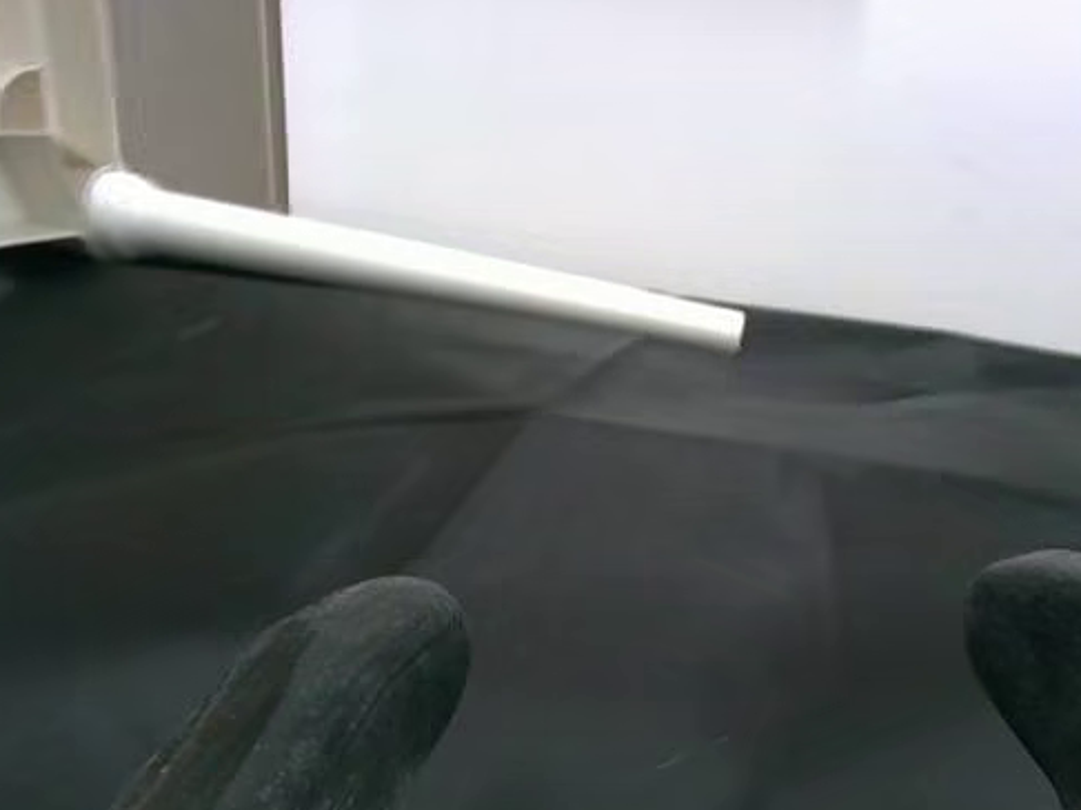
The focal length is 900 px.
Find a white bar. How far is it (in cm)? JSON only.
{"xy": [138, 218], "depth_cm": 49.1}
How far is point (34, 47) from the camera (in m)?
0.436
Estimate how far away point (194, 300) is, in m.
0.439
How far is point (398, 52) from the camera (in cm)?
54.1
